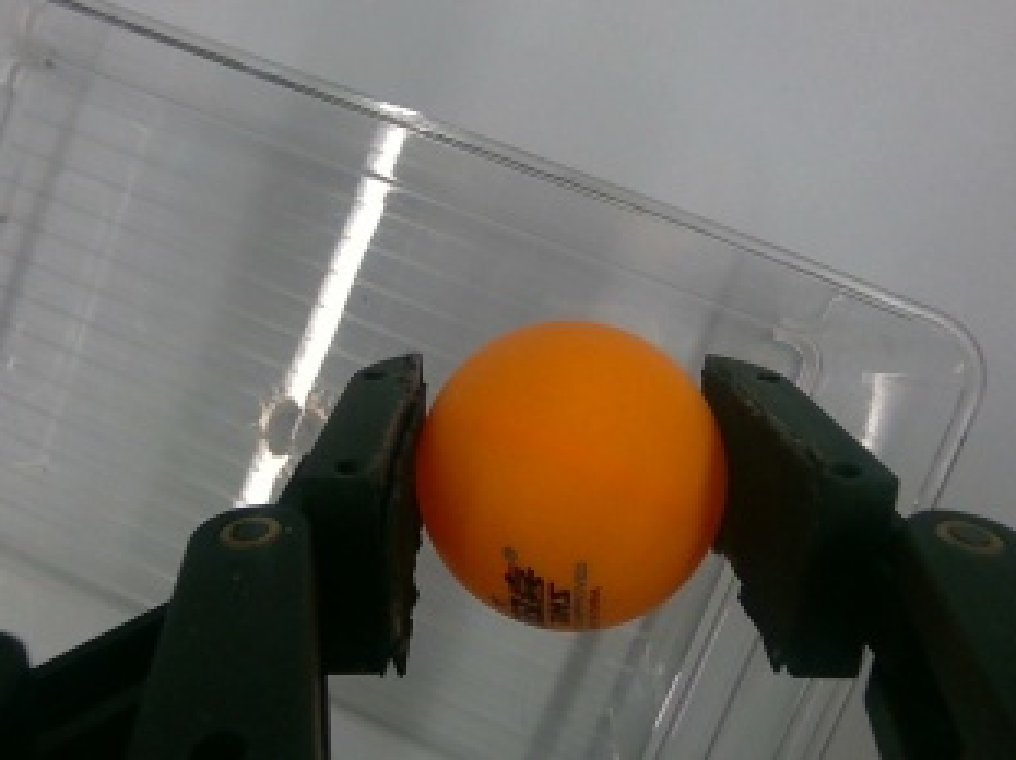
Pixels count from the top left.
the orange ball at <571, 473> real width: 4 cm
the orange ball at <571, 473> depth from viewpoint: 7 cm
